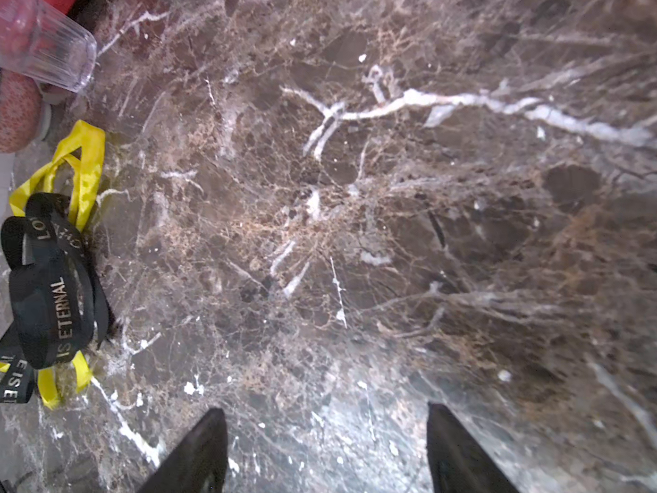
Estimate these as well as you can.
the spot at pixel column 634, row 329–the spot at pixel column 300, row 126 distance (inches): 6.7
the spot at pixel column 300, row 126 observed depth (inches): 7.4
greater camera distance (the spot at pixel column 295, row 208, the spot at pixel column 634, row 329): spot at pixel column 295, row 208
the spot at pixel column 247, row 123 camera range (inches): 8.3
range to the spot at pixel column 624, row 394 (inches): 4.1
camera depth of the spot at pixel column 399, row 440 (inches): 5.5
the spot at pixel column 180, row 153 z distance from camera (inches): 9.8
